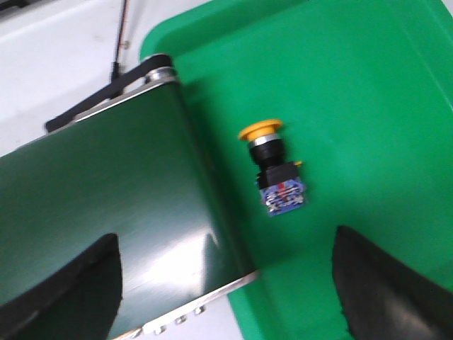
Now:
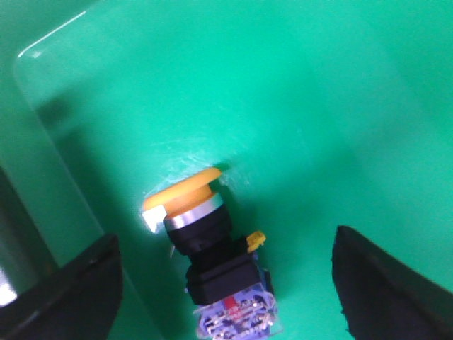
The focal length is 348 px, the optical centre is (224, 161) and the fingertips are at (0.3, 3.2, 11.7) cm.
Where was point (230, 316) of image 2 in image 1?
[279, 193]
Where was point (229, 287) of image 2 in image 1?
[281, 176]
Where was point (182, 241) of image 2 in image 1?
[257, 153]
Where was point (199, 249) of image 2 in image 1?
[265, 157]
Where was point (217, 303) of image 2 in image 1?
[273, 186]
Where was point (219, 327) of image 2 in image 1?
[273, 199]
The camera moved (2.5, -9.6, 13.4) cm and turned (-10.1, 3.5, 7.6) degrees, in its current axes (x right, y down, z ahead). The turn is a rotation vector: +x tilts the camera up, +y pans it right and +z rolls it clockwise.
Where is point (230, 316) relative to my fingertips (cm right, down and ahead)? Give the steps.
In image 1: (279, 193)
Lens distortion: small
Without the rotation = (279, 193) rotated by (10.1, -3.5, -7.6) degrees = (257, 126)
Disparity in y = 126 − 316 = -190 px
Pixels from centre = 126 − 161 = -35 px
Depth = (focal length × move down − pixels from centre × move ahead) ÷ disparity = (348 × (-9.6) − (-35) × 13.4) ÷ (-190) = (-3340.8 − (-469)) ÷ (-190) = -2871.8 ÷ (-190) = 15.1 cm
Right of the camera = (x − centre x) × depth ÷ focal length = (230 − 224) × 15.1 ÷ 348 = 0.3 cm
Down from the camera = (y − centre y) × depth ÷ focal length = (316 − 161) × 15.1 ÷ 348 = 6.7 cm
Offset = (right, down, depth) − fingertips = (0.3, 6.7, 15.1) − (0.3, 3.2, 11.7) = (0.0, 3.5, 3.4) cm
Between the fingers? no
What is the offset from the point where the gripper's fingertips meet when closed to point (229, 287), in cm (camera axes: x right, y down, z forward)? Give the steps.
In image 1: (281, 176)
Lens distortion: small
Without the rotation = (281, 176) rotated by (10.1, -3.5, -7.6) degrees = (257, 108)
Disparity in y = 108 − 287 = -179 px
Pixels from centre = 108 − 161 = -53 px
Depth = (focal length × move down − pixels from centre × move ahead) ÷ disparity = (348 × (-9.6) − (-53) × 13.4) ÷ (-179) = (-3340.8 − (-710.2)) ÷ (-179) = -2630.6 ÷ (-179) = 14.7 cm
Right of the camera = (x − centre x) × depth ÷ focal length = (229 − 224) × 14.7 ÷ 348 = 0.2 cm
Down from the camera = (y − centre y) × depth ÷ focal length = (287 − 161) × 14.7 ÷ 348 = 5.3 cm
Offset = (right, down, depth) − fingertips = (0.2, 5.3, 14.7) − (0.3, 3.2, 11.7) = (-0.1, 2.1, 3.0) cm
Between the fingers? no
